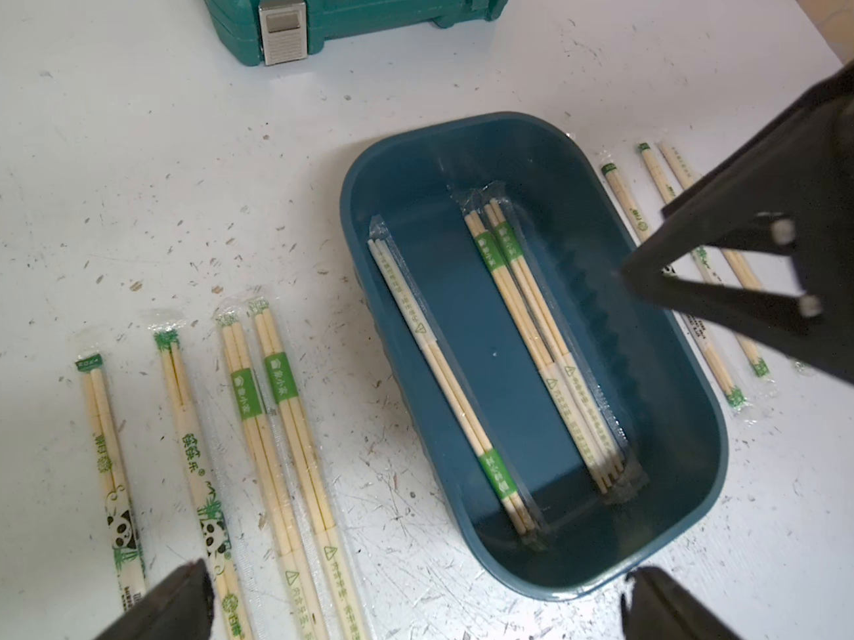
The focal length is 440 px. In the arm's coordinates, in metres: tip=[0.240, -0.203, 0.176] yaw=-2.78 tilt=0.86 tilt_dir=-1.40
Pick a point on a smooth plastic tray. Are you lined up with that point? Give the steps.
Smooth plastic tray: pixel (402, 181)
Where the gripper would land if lowered vertically: (356, 547)
Error right in the picture ≈ 0.016 m
Error up in the picture ≈ 0.203 m
Picture right, in the arm's axes = (cos(yaw), sin(yaw)) = (cos(-2.78), sin(-2.78)) = (-0.935, -0.354)
Picture up, in the arm's axes = (-sin(yaw), cos(yaw)) = (0.354, -0.935)
Move = error right · picture right + error up · picture up = 0.016 · (-0.935, -0.354) + 0.203 · (0.354, -0.935) = (0.057, -0.195) m
Target = tip + move = (0.240, -0.203) + (0.057, -0.195) = (0.297, -0.398) m
Length of the move = √(0.057² + (-0.195)²) = 0.203 m
Lined up (within 0.02 m)? 0.203 ≥ 0.02, so no
